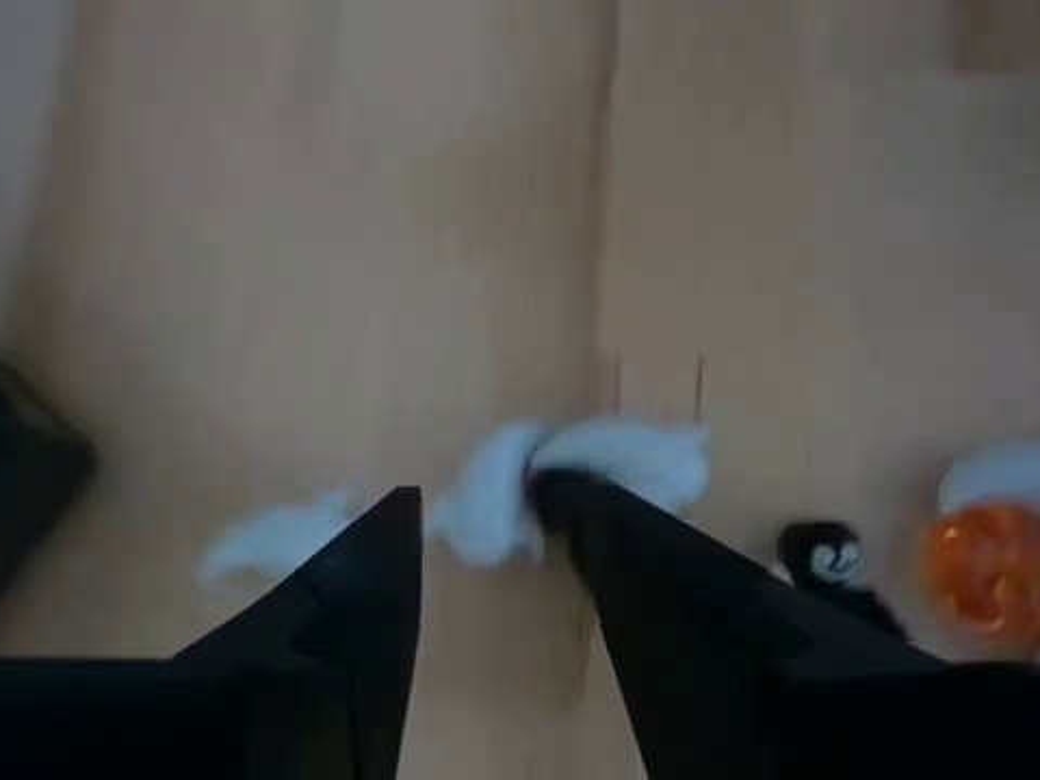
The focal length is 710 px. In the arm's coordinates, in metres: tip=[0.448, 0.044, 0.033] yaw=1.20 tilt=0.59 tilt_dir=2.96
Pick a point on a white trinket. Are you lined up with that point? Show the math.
White trinket: at (497, 497)
Going straight down, the gripper lands at: (508, 519)
Gap right in the picture ≈ -0.002 m
Gap up in the picture ≈ 0.005 m
Picture right, in the arm's axes = (cos(yaw), sin(yaw)) = (cos(1.20), sin(1.20)) = (0.362, 0.932)
Picture up, in the arm's axes = (-sin(yaw), cos(yaw)) = (-0.932, 0.362)
Move = gap right × picture right + gap up × picture up = -0.002 × (0.362, 0.932) + 0.005 × (-0.932, 0.362) = (-0.005, 0.000) m
New position = tip + move = (0.448, 0.044) + (-0.005, 0.000) = (0.443, 0.044) m
Length of the move = √((-0.005)² + 0.000²) = 0.005 m
Lined up (within 0.02 m)? 0.005 < 0.02, so yes
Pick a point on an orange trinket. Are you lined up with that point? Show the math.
Orange trinket: at (993, 568)
Going straight down, the gripper lands at: (508, 519)
Gap right in the picture ≈ 0.086 m
Gap up in the picture ≈ -0.008 m
Picture right, in the arm's axes = (cos(yaw), sin(yaw)) = (cos(1.20), sin(1.20)) = (0.362, 0.932)
Picture up, in the arm's axes = (-sin(yaw), cos(yaw)) = (-0.932, 0.362)
Move = gap right × picture right + gap up × picture up = 0.086 × (0.362, 0.932) + (-0.008) × (-0.932, 0.362) = (0.039, 0.077) m
New position = tip + move = (0.448, 0.044) + (0.039, 0.077) = (0.487, 0.121) m
Length of the move = √(0.039² + 0.077²) = 0.086 m
Lined up (within 0.02 m)? 0.086 ≥ 0.02, so no
